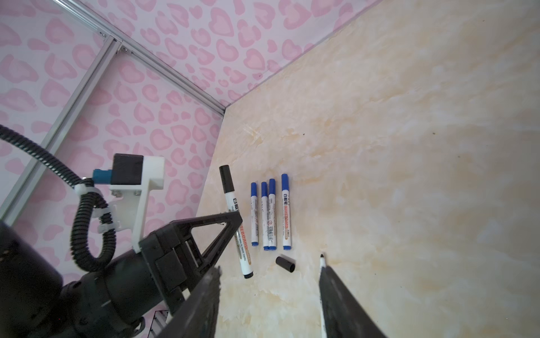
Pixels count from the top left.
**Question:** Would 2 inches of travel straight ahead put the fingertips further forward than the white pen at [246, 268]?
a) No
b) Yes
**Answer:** a)

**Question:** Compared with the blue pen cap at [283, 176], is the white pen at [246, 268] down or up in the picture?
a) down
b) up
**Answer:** a)

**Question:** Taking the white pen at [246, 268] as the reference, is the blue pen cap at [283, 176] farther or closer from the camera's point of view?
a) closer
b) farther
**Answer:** b)

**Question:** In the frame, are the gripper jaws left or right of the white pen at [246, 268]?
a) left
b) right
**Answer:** b)

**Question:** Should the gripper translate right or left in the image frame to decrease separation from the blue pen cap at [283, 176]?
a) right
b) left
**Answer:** a)

